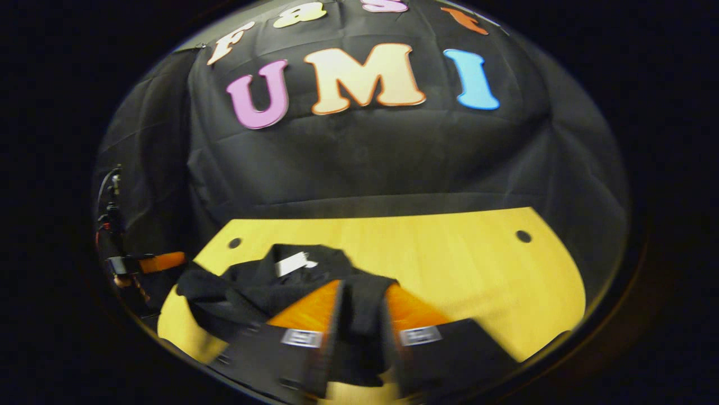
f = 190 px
The camera is separated from pixel x=310, y=208 by 75.8 cm.
Measured from the camera, the closer of the small white tag seen at x=292, y=263 and pixel x=231, y=183 is the small white tag seen at x=292, y=263.
The camera is separated from the counter seen at x=477, y=264 by 30.4 cm.
Measured point to point, pixel x=346, y=273 and the counter seen at x=477, y=264 are 26.4 cm apart.
Pixel x=258, y=135 appears at a camera distance of 58.0 cm.
Pixel x=232, y=248 appears at a camera distance of 46.4 cm.
